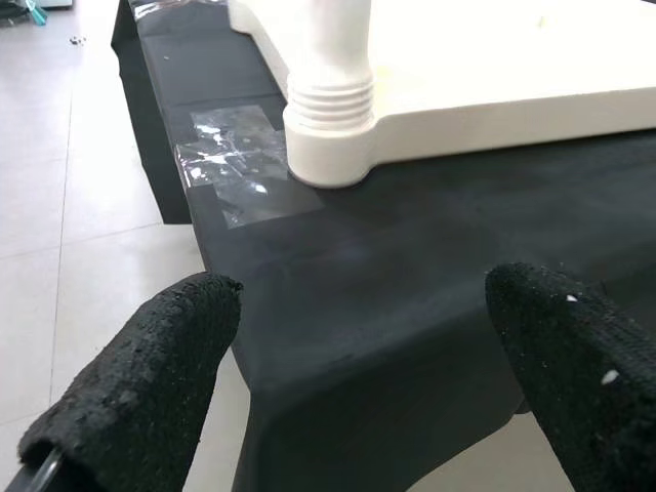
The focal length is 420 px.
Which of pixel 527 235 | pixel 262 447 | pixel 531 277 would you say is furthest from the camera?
pixel 527 235

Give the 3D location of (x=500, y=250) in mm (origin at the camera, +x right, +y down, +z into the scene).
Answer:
(81, 2, 200)

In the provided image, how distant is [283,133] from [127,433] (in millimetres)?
244

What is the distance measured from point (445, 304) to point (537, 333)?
9.5cm

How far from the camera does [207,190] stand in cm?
22.9

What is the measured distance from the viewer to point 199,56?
389 millimetres

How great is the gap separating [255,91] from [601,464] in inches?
12.79

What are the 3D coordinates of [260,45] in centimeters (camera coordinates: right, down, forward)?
(-6.6, -18.5, 38.1)

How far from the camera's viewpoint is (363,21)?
0.193 metres

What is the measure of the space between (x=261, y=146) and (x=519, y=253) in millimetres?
164

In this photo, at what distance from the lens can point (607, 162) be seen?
26.4 cm

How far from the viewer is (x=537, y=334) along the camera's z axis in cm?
8.0

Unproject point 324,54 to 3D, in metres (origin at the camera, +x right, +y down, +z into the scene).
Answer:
(-0.004, -0.092, 0.198)

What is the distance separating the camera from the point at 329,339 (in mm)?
160

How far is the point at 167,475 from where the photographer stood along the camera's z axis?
0.066 m

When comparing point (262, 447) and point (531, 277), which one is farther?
point (262, 447)

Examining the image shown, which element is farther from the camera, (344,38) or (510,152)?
(510,152)

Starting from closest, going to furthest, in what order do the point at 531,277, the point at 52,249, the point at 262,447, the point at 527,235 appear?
the point at 531,277 → the point at 262,447 → the point at 527,235 → the point at 52,249

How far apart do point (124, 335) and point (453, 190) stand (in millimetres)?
202

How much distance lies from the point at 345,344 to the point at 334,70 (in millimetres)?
131

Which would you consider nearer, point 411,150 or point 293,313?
point 293,313

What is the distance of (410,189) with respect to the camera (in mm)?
234

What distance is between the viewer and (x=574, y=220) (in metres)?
0.219
